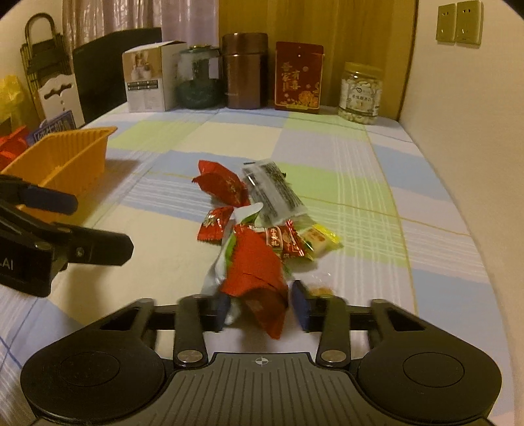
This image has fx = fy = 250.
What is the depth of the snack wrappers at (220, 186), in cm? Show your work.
Real span ≈ 3.4 cm
Edge pixels: (213, 198), (231, 171)
Span in the image = √((231 - 213)² + (198 - 171)²) = 32 px
Distance = focal length × real span / span in the image = 250 × 3.4 / 32 = 26.6 cm
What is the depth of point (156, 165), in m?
0.34
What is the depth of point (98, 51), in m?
0.60
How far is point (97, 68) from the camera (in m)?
0.65
